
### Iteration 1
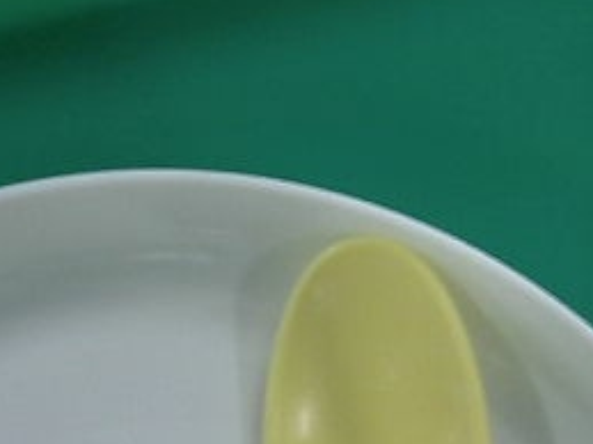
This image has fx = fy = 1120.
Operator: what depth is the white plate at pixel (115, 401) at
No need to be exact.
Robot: The distance from the camera to the white plate at pixel (115, 401) comes out to 18 cm.

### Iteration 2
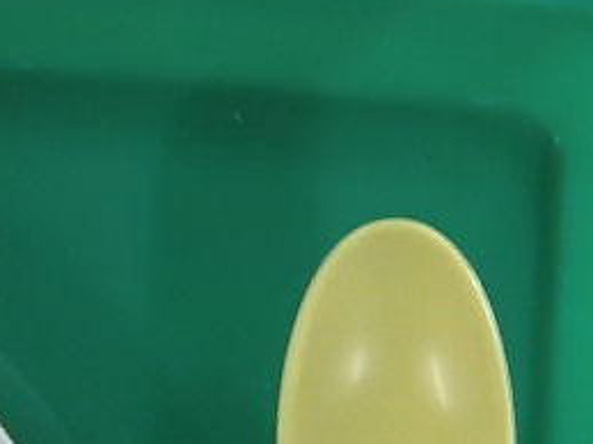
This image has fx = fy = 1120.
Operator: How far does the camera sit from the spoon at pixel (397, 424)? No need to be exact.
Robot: The range from the camera to the spoon at pixel (397, 424) is 17 cm.
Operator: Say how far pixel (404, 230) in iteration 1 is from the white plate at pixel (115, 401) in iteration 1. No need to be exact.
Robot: distance from pixel (404, 230) in iteration 1 to the white plate at pixel (115, 401) in iteration 1 is roughly 5 cm
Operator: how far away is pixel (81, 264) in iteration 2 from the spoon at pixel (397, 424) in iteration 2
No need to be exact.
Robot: The distance separating the spoon at pixel (397, 424) in iteration 2 and pixel (81, 264) in iteration 2 is roughly 7 cm.
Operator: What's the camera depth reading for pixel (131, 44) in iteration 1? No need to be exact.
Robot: The z-distance from the camera to pixel (131, 44) in iteration 1 is 19 cm.
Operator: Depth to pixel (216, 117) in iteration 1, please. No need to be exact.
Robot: The depth of pixel (216, 117) in iteration 1 is 19 cm.
